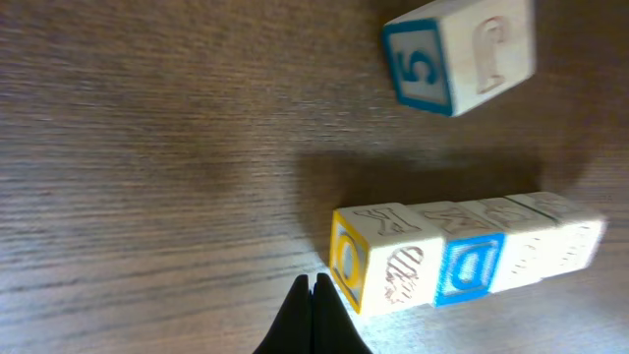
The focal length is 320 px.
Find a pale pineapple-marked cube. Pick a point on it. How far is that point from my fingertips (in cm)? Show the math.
Where the fingertips would meet: at (312, 290), depth ≈ 9.5 cm
Pale pineapple-marked cube: at (582, 222), depth ≈ 13.8 cm
Forward = object depth - fingertip depth = 13.8 - 9.5 = 4.3 cm
Right of the fingertips ≈ 11.7 cm
Down from the fingertips ≈ -1.4 cm
Total distance = √(forward² + right² + down²) = √(4.3² + 11.7² + (-1.4)²) = 12.5 cm
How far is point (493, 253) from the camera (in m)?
0.124
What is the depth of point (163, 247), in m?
0.110
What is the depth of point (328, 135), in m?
0.117
